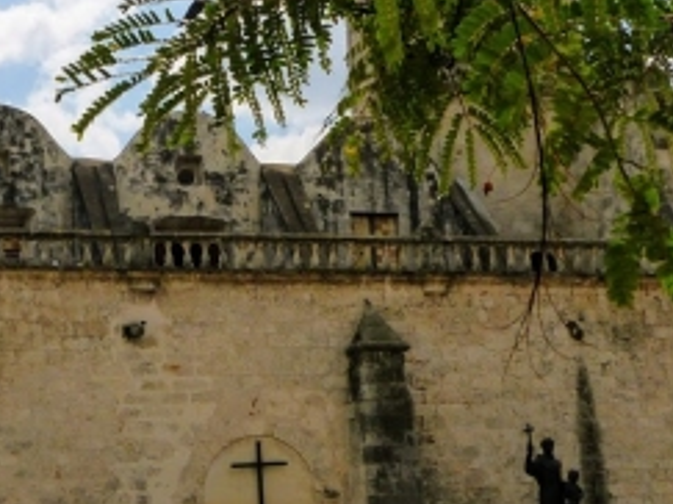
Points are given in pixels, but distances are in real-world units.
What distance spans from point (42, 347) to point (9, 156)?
4.09m

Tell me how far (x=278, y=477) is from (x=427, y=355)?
267cm

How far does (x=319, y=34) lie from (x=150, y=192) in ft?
66.5

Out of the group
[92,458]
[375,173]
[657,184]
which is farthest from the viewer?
[375,173]

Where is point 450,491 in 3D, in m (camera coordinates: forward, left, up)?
(22.17, -1.49, -3.17)

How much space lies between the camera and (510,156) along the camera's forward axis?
490 cm

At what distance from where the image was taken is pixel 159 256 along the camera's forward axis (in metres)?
21.6

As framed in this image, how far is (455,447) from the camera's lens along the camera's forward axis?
2232cm

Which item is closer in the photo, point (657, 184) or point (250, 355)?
point (657, 184)

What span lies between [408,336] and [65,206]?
5424 mm

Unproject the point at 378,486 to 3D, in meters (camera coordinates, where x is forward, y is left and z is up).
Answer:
(21.22, -0.51, -2.98)

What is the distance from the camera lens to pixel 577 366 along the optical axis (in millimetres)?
23197

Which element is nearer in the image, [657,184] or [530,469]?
[657,184]

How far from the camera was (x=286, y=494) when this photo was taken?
70.8 ft

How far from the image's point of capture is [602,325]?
23455mm

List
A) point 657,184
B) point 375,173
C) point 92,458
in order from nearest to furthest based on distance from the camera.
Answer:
point 657,184, point 92,458, point 375,173

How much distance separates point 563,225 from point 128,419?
8150 millimetres

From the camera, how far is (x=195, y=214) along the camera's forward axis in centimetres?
2434

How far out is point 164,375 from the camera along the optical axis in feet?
69.8

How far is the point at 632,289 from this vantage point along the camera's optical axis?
3.80m

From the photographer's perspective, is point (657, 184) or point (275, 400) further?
point (275, 400)

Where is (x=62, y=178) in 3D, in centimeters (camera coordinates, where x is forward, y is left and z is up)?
(2392, 404, 108)

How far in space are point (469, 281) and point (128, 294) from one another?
4758mm
